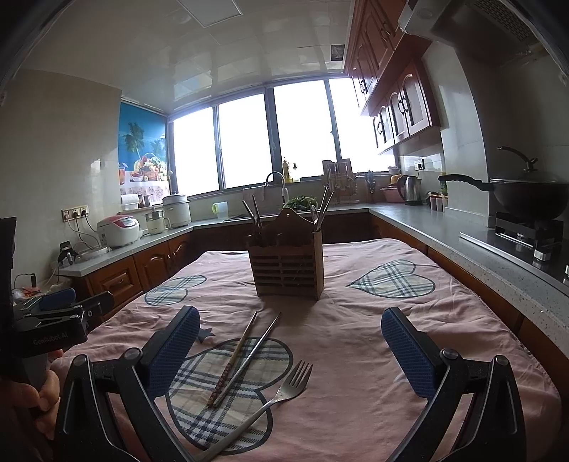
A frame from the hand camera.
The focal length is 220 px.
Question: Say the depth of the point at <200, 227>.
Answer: 173.0 centimeters.

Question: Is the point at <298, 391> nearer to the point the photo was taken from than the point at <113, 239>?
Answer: Yes.

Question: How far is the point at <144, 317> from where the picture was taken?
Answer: 38.8 centimeters.

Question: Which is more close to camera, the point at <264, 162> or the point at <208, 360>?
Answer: The point at <208, 360>.

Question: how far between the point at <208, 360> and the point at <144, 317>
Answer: 22.9 centimeters.

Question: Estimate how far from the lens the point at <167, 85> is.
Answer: 152.5 centimeters.

